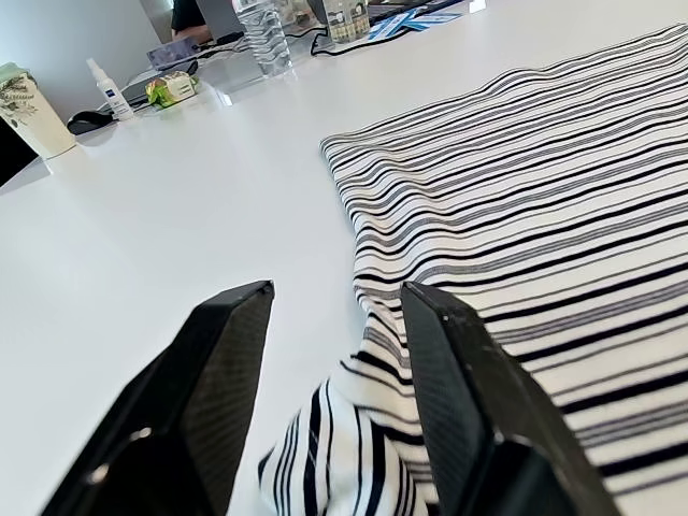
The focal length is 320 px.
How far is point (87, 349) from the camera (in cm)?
20.5
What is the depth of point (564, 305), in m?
0.139
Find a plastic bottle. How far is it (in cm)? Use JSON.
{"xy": [263, 37], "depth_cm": 58.0}
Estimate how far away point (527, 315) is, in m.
0.141
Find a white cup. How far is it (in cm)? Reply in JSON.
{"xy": [28, 106], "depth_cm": 58.0}
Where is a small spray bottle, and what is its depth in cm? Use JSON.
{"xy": [108, 91], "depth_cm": 70.1}
